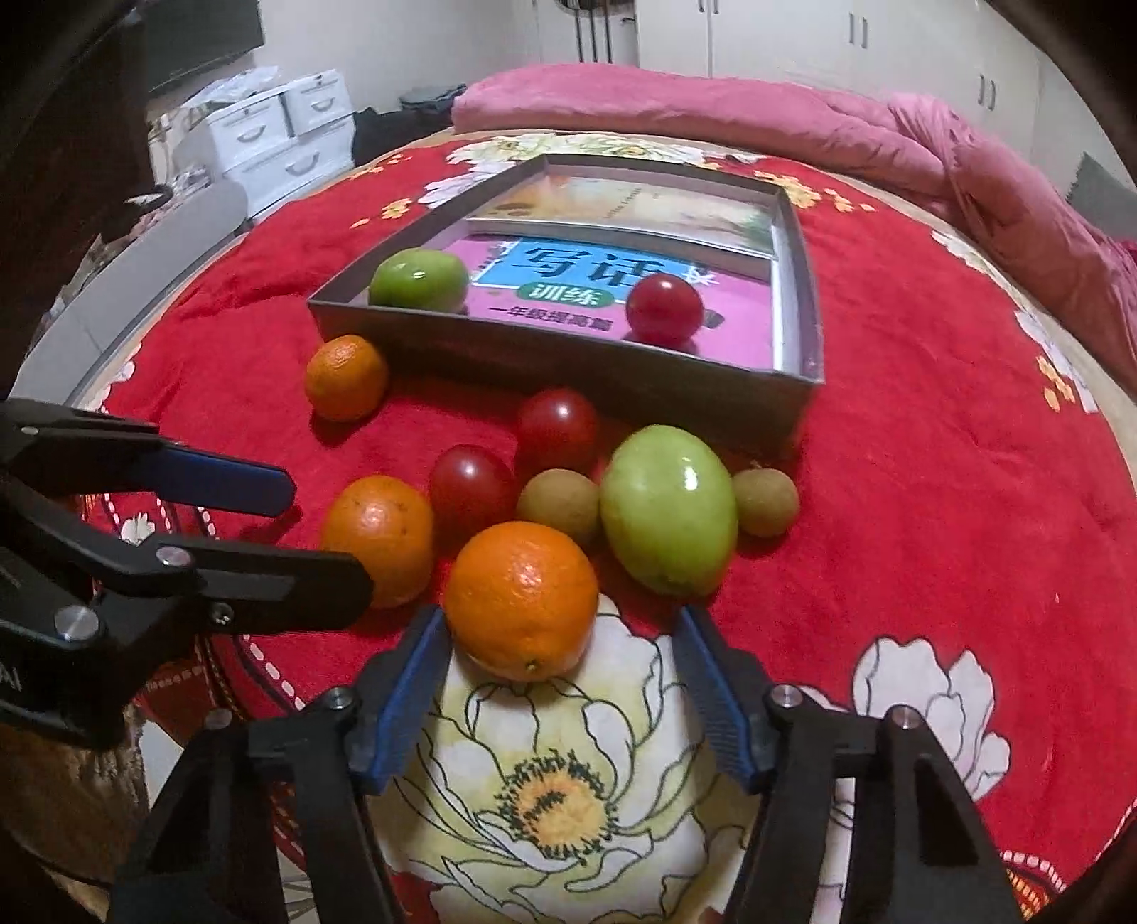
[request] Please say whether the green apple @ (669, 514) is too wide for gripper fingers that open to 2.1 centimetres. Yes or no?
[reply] yes
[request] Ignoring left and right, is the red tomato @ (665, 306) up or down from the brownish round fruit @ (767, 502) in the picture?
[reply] up
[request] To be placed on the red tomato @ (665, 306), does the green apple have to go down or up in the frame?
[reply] up
